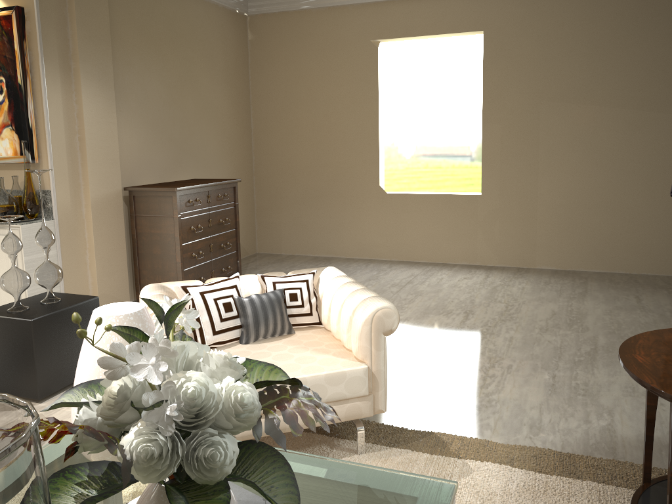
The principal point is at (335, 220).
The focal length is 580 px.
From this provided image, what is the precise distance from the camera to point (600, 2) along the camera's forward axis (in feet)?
14.4

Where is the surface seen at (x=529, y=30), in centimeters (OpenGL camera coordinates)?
(153, 150, -459)

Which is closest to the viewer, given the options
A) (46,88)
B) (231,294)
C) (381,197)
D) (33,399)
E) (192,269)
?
(231,294)

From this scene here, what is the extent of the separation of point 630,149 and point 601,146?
21 centimetres

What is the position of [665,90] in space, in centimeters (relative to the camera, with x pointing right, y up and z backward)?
(245, 97, -432)

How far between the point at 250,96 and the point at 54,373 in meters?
3.54

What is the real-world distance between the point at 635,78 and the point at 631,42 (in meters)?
0.27

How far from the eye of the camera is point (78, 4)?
3.47 metres

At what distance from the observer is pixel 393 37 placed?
4984 millimetres

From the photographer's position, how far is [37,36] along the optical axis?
329cm

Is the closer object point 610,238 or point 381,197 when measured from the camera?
point 610,238

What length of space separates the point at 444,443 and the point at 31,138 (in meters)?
2.80

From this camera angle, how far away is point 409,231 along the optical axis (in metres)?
5.17

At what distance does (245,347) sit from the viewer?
6.91ft

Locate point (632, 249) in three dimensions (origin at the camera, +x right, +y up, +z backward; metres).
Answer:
(2.32, -0.23, -4.55)

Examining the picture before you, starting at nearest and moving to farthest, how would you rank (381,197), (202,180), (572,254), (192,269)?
1. (192,269)
2. (202,180)
3. (572,254)
4. (381,197)

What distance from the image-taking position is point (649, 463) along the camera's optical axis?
5.69 feet

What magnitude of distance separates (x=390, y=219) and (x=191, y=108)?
1957mm

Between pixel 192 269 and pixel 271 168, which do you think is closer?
pixel 192 269

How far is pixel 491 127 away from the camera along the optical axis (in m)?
4.80

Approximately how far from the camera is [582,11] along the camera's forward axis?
14.6 feet

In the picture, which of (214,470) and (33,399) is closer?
(214,470)

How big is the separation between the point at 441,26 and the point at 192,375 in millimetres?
4409
